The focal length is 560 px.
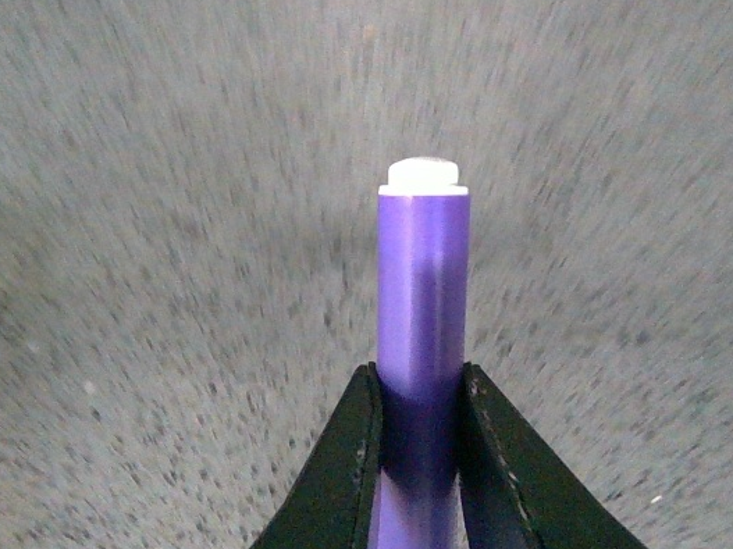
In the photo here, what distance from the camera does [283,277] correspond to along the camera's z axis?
0.193m

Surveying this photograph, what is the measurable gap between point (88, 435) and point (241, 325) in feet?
0.197

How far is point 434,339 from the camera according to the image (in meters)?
0.089

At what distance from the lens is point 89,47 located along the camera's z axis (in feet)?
0.710

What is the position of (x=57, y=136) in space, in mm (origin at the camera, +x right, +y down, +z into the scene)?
(-116, -52, 206)

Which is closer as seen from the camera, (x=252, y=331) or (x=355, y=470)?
(x=355, y=470)

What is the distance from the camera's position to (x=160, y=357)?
0.185 meters

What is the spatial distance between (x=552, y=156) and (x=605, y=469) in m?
0.111

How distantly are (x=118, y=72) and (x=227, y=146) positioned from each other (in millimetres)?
55

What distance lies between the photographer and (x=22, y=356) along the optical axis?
0.185 meters

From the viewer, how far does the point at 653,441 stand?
18.1cm

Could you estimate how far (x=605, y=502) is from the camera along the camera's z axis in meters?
0.176

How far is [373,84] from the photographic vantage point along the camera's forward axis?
0.214m

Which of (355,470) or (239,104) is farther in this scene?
(239,104)

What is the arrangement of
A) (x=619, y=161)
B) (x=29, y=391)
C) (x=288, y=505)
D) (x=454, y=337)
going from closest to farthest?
(x=288, y=505) < (x=454, y=337) < (x=29, y=391) < (x=619, y=161)

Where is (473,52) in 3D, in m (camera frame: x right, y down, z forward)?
(0.042, -0.088, 0.218)

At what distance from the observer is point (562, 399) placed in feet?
0.604

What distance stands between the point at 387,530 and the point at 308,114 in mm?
158

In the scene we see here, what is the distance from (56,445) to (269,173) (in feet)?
0.379

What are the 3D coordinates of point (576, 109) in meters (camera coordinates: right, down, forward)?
(0.081, -0.064, 0.212)

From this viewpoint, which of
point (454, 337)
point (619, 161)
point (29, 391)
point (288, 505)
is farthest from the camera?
point (619, 161)

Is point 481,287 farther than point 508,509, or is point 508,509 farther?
point 481,287

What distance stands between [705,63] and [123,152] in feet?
0.750
